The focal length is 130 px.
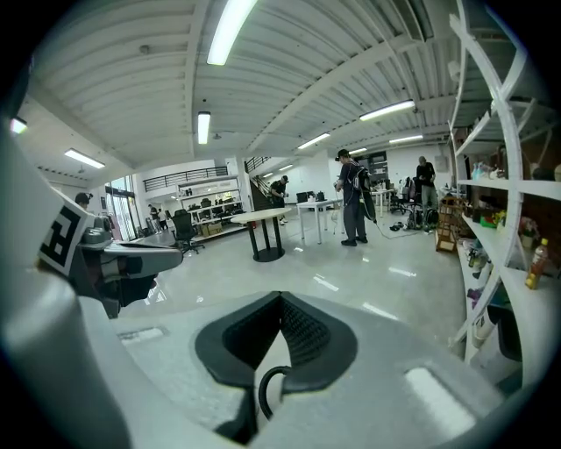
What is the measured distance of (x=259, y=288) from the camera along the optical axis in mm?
1415

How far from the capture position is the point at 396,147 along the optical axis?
3788 millimetres

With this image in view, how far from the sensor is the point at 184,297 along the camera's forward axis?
1.30 m

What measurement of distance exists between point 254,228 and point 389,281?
383.7cm

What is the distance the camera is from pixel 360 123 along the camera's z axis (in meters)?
2.90

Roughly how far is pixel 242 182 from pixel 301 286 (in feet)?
12.75

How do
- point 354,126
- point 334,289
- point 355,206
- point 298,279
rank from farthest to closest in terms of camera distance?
point 354,126 > point 355,206 > point 298,279 > point 334,289

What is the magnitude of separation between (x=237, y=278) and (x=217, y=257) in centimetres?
102.3

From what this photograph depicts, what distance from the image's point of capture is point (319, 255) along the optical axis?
1.98m

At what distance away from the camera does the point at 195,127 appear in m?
2.13

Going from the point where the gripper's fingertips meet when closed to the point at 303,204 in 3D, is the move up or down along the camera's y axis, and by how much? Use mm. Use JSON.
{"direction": "up", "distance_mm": 450}

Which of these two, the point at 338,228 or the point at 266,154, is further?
the point at 266,154

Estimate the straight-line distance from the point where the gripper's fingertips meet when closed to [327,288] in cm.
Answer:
138.0

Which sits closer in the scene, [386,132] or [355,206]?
[355,206]

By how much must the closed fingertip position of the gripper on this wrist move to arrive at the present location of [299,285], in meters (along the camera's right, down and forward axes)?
(0.196, 0.615, 1.278)

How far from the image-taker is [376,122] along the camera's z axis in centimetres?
279.5

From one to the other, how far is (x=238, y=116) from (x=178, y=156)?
7.676ft

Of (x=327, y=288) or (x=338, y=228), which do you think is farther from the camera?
(x=338, y=228)

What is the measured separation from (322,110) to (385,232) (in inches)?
121.68

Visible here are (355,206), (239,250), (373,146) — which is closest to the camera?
(355,206)

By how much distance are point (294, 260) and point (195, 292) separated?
144.9cm

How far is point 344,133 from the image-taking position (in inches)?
144.78

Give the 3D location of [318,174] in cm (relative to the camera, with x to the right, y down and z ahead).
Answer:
(142.3, -197.2, 489.3)

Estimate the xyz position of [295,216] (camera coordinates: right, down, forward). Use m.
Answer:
(0.551, -0.369, 5.321)

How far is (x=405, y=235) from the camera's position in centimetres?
198.3

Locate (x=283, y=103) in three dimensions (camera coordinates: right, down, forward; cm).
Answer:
(2.6, -247.1, 210.7)

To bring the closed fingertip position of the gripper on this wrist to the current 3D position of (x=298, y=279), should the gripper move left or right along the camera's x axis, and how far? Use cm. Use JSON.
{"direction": "right", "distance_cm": 19.9}
